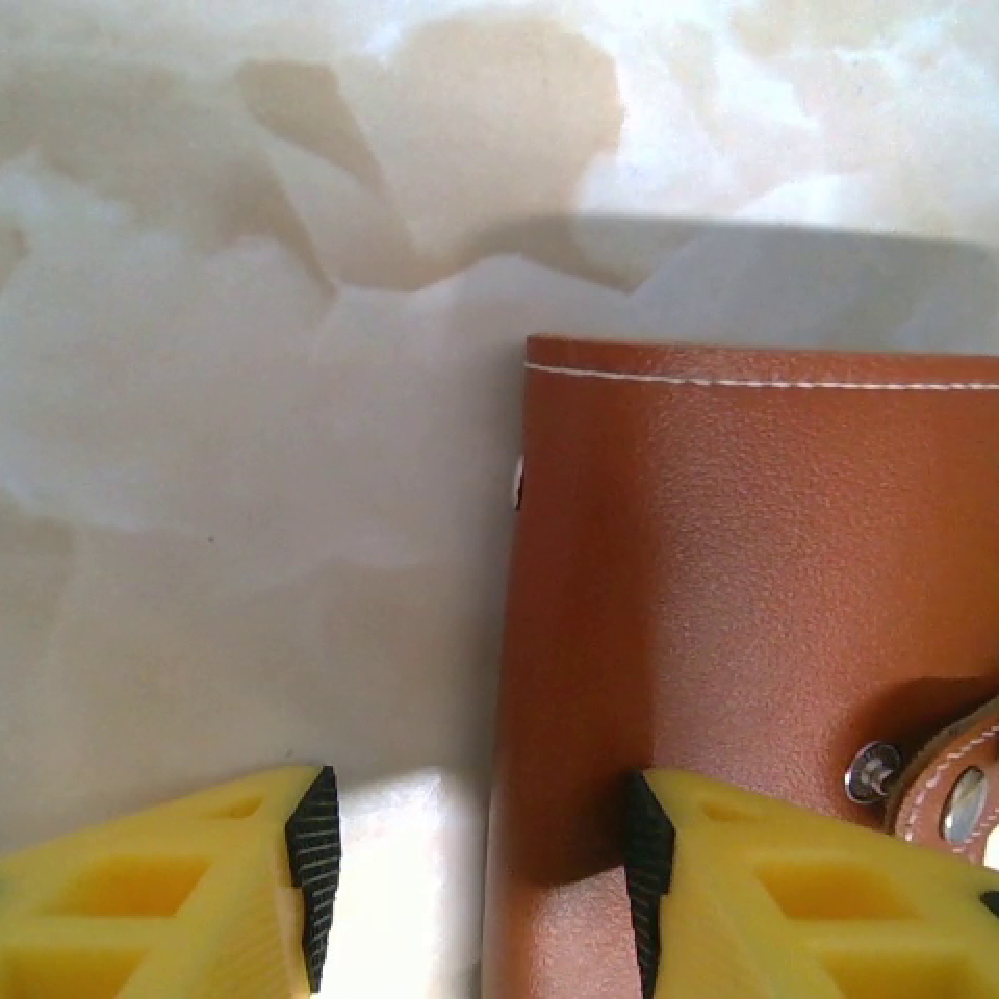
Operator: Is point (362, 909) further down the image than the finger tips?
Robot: Yes.
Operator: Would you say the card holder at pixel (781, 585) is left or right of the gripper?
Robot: Right for the card holder at pixel (781, 585).
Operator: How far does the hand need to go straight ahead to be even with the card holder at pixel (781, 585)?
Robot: I'd say 0.8 cm.
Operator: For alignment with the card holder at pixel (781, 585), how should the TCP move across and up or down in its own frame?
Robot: It's 3.3 cm to the right and 2.4 cm up in the gripper's frame.
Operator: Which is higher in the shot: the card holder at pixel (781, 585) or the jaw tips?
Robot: The card holder at pixel (781, 585) is higher in the shot.
